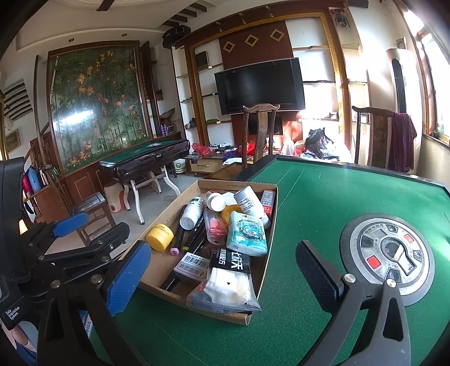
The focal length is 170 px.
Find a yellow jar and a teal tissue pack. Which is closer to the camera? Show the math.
Yellow jar: pixel (159, 237), depth ≈ 26.3 cm
Teal tissue pack: pixel (247, 234), depth ≈ 23.5 cm
Depths: 23.5 < 26.3
Closer to the camera: teal tissue pack
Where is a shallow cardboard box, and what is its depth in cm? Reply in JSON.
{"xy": [166, 214], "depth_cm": 33.2}
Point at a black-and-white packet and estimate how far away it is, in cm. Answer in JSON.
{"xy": [229, 277], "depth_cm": 16.2}
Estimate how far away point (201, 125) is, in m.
2.805
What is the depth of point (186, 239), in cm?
29.2
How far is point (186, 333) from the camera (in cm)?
15.1
